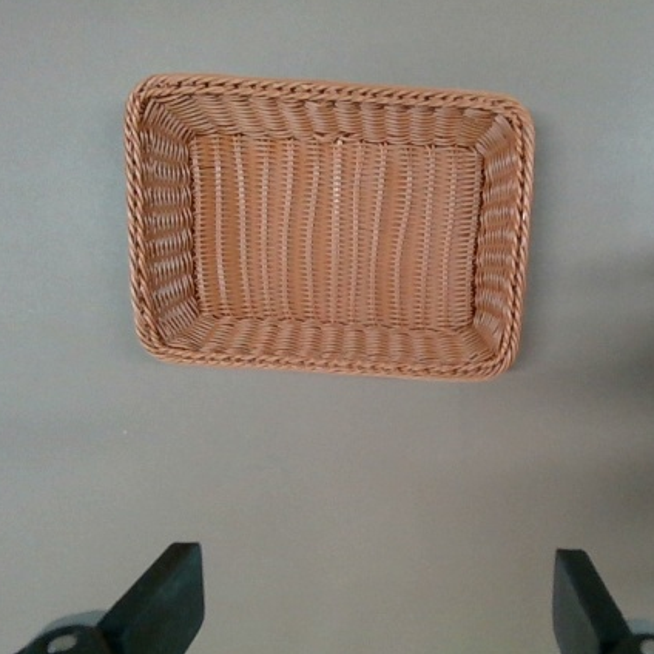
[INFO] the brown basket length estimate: 346 millimetres
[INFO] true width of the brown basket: 243 millimetres
